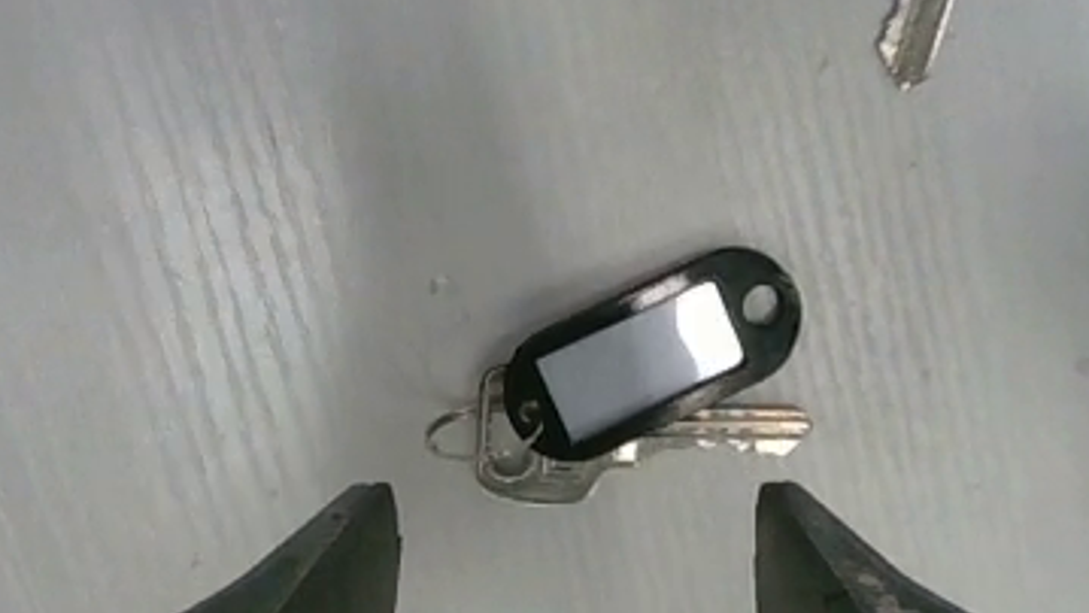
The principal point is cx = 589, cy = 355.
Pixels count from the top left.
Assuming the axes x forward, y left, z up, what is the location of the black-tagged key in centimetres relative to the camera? (18.3, -1.6, 0.3)
